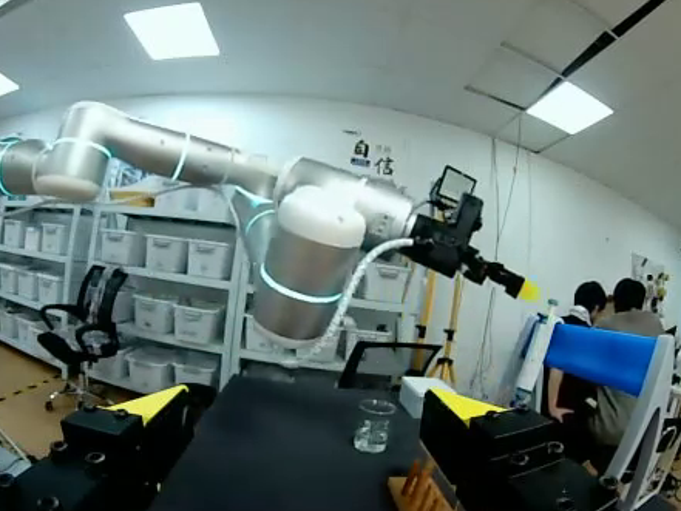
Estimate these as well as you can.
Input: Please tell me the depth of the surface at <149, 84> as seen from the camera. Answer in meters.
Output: 2.358 m
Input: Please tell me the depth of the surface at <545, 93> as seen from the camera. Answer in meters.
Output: 1.894 m
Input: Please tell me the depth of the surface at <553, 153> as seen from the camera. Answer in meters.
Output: 2.777 m
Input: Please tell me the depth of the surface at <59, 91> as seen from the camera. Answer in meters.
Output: 2.133 m
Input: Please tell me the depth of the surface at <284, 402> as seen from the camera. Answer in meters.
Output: 0.678 m
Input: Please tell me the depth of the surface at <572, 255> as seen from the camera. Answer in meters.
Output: 2.842 m
